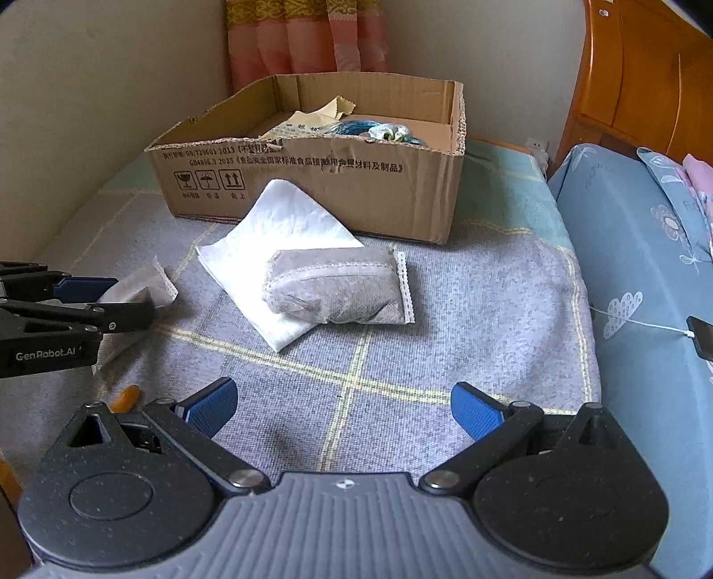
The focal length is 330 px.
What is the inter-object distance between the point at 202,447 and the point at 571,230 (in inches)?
36.84

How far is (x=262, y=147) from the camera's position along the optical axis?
7.85 inches

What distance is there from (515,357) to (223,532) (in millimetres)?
175

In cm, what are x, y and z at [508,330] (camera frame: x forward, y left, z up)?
(18.7, -10.0, -1.5)

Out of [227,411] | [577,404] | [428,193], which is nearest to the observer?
[227,411]

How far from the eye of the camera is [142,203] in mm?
300

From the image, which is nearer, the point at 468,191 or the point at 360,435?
the point at 360,435

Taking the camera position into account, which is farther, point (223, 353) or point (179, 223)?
point (179, 223)

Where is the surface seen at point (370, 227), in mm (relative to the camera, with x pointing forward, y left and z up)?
(232, -17, 56)

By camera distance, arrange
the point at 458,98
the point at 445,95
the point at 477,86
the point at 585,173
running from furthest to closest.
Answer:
the point at 477,86
the point at 585,173
the point at 445,95
the point at 458,98

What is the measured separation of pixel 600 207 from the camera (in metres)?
0.577

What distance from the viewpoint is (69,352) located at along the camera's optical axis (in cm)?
11.3

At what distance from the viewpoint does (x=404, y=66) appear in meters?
0.829

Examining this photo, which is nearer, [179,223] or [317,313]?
[317,313]

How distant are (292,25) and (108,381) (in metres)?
0.700

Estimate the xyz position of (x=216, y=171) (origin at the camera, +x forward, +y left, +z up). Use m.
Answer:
(0.223, 0.099, 0.102)

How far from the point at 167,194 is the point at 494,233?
0.921 ft

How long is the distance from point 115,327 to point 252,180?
13.9 centimetres

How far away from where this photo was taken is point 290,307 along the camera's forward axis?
0.185m

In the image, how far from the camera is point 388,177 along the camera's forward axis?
0.643ft

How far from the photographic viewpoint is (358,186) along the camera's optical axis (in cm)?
20.7

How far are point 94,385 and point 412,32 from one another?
43.58 inches

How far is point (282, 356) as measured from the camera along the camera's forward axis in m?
0.185
